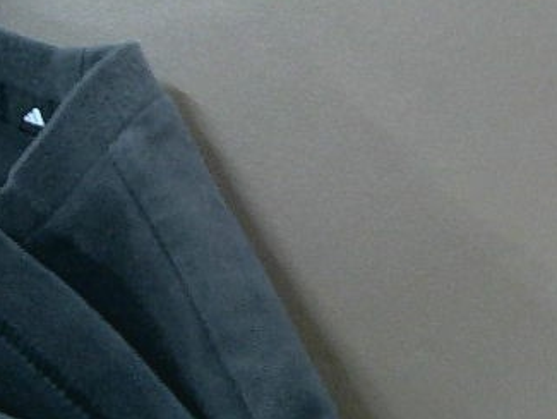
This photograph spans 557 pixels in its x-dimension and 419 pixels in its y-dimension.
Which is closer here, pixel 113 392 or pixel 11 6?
pixel 113 392

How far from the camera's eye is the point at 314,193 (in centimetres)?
20.0

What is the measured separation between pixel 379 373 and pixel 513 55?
8.5 centimetres

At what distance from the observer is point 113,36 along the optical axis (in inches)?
8.16

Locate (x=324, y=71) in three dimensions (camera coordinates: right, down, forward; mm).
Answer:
(12, -35, 200)

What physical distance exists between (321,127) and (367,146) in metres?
0.013

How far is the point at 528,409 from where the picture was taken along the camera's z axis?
19.3 centimetres

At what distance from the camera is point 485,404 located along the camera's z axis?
194 mm

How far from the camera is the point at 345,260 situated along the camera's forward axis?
0.199 metres

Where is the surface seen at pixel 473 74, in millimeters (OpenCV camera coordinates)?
(48, -33, 195)

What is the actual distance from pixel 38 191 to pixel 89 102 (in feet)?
0.085

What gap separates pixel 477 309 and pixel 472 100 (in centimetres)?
5.1

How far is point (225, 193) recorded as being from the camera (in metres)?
0.203

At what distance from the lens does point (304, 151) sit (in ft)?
0.658

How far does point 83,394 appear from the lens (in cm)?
18.5

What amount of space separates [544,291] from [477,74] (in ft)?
0.180

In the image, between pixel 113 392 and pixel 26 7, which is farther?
pixel 26 7

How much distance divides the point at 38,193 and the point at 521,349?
0.124 meters

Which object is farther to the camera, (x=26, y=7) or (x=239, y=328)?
(x=26, y=7)

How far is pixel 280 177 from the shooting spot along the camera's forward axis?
0.201 m

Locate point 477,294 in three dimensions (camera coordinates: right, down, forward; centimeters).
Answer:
(4.8, 2.1, 19.5)
